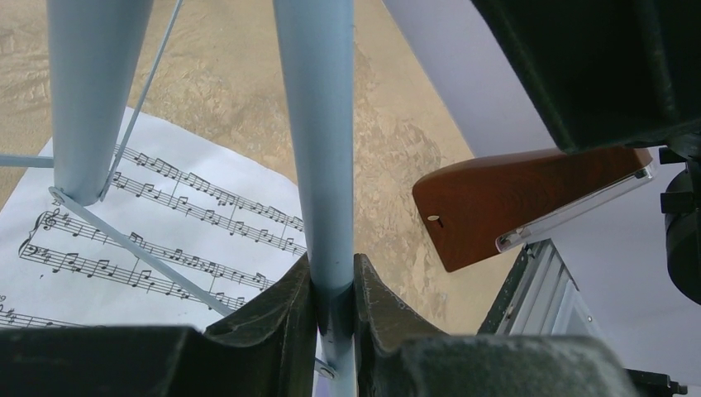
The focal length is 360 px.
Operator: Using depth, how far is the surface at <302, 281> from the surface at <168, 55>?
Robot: approximately 249 millimetres
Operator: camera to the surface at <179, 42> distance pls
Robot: approximately 281 millimetres
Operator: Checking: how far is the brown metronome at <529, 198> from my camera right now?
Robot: approximately 323 millimetres
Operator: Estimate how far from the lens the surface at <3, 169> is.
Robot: approximately 191 millimetres
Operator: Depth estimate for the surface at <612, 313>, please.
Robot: approximately 550 millimetres
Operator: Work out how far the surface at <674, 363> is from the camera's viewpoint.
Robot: approximately 522 millimetres
